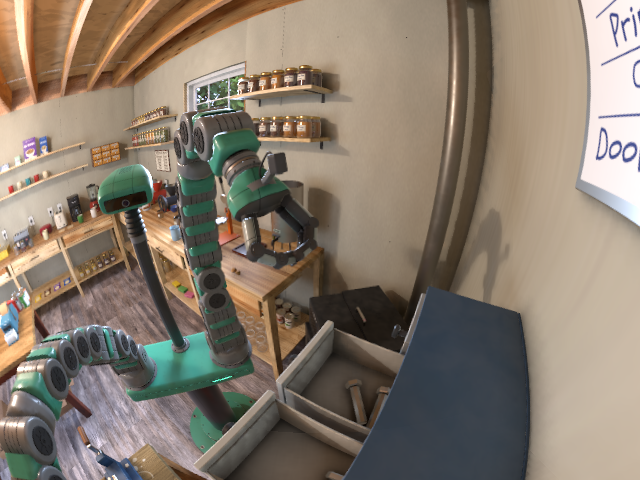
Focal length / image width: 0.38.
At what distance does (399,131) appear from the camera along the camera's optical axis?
1.12 m

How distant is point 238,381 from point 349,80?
2.13 m

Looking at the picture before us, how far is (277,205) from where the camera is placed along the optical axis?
0.34 metres

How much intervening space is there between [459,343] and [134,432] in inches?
81.01

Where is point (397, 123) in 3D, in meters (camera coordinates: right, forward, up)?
(0.393, 1.108, 0.590)

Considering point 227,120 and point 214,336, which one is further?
point 214,336

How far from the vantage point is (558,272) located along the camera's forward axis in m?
0.18

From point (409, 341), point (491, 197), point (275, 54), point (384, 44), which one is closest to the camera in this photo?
point (409, 341)

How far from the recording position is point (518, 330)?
22.6 cm

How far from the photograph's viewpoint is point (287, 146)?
4.918 feet

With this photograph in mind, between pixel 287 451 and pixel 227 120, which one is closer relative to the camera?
pixel 287 451

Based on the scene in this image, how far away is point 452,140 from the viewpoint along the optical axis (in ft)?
2.74

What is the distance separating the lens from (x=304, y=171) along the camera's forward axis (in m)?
1.51

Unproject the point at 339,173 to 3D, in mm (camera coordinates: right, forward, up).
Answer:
(113, 1391, 386)

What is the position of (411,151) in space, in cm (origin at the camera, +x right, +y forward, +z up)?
(46.3, 113.1, 44.7)

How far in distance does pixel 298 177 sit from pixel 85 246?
3.40 metres

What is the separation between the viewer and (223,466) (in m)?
0.13

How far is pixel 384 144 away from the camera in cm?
118.9

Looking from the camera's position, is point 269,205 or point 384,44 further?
point 384,44

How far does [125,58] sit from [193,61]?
1.26 metres

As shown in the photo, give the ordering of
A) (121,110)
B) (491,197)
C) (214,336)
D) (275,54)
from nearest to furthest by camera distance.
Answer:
(491,197) → (214,336) → (275,54) → (121,110)

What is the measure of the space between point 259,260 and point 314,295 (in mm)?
1541

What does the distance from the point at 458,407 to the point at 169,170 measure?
305.9cm
